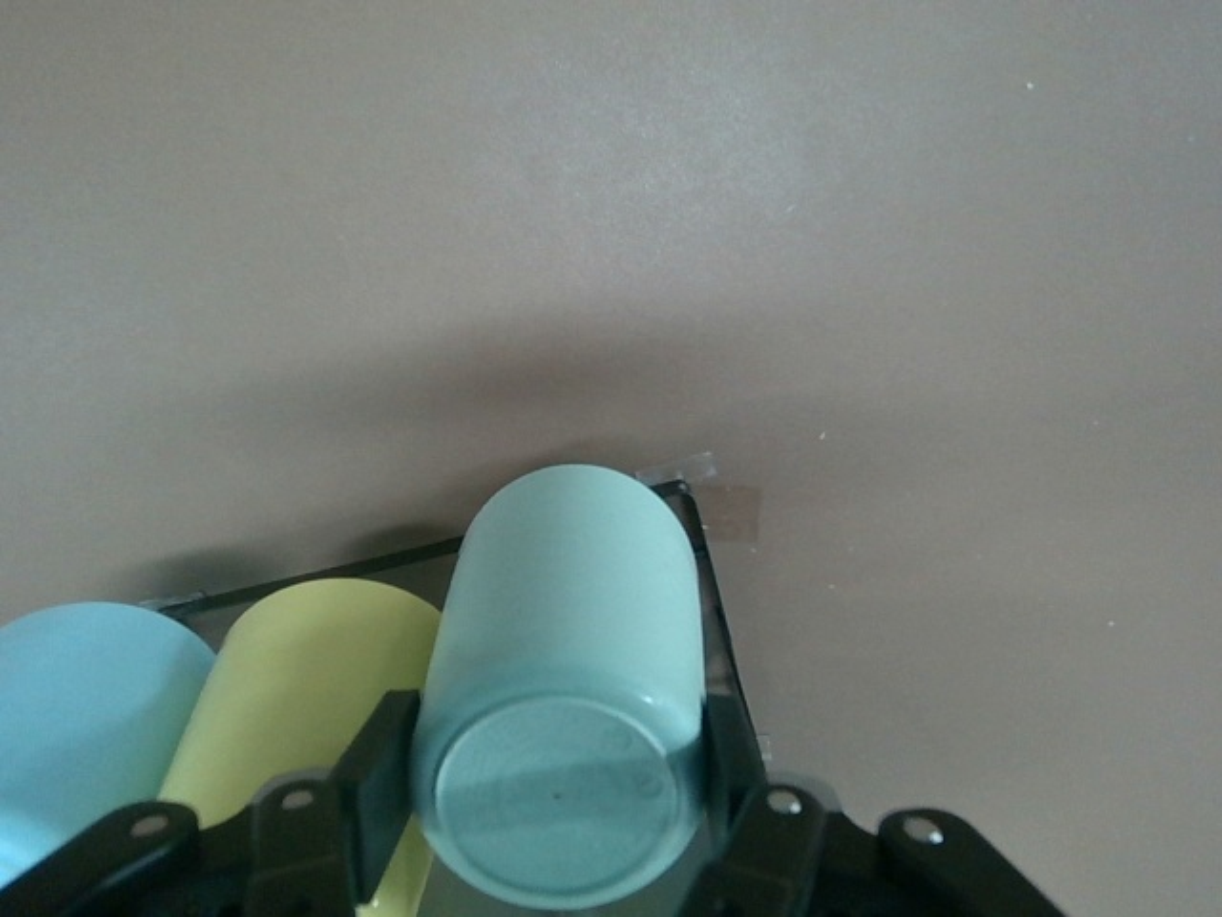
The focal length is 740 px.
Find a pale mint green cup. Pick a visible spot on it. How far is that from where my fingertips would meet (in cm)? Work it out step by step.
Where the fingertips would meet: at (567, 730), depth ≈ 16.4 cm
Pale mint green cup: at (558, 765), depth ≈ 13.2 cm
Forward = object depth - fingertip depth = 13.2 - 16.4 = -3.2 cm
Right of the fingertips ≈ 0.1 cm
Down from the fingertips ≈ -0.5 cm
Total distance = √(forward² + right² + down²) = √((-3.2)² + 0.1² + (-0.5)²) = 3.2 cm
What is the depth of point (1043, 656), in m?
0.310
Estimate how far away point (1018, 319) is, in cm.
27.3
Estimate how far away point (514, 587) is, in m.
0.155
